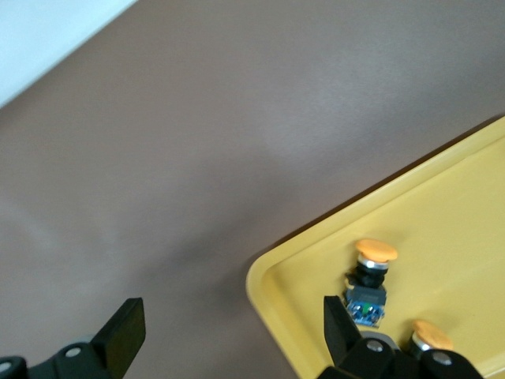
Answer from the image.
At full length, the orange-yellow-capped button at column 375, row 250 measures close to 0.04m.
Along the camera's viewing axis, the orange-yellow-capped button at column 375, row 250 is 0.30m out.
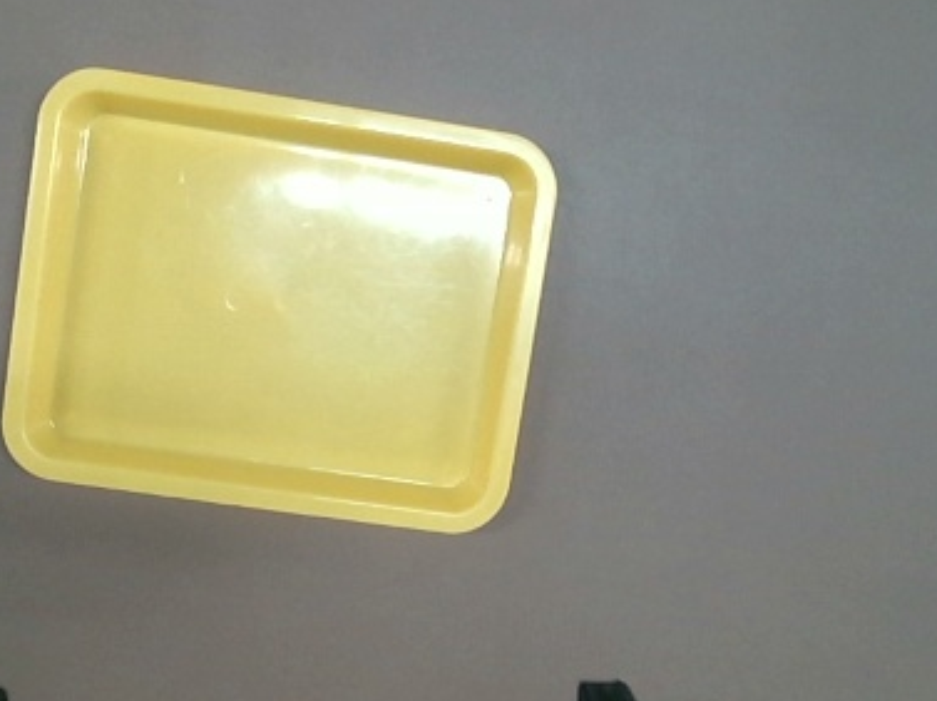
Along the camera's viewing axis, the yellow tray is 0.64m out.
